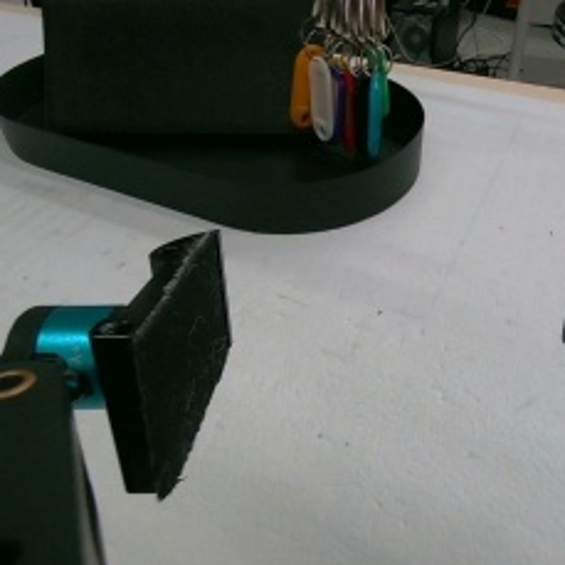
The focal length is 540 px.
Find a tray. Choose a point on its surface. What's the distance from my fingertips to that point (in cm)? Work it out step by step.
Where the fingertips would meet: at (397, 326), depth ≈ 11.2 cm
Tray: at (302, 198), depth ≈ 26.3 cm
Ahead = object depth − fingertip depth = 26.3 − 11.2 = 15.1 cm
Right of the fingertips ≈ -3.5 cm
Down from the fingertips ≈ -5.4 cm
Straight-line distance = √(ahead² + right² + down²) = √(15.1² + (-3.5)² + (-5.4)²) = 16.4 cm
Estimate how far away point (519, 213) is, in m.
0.29
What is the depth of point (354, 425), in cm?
19.4
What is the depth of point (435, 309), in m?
0.24
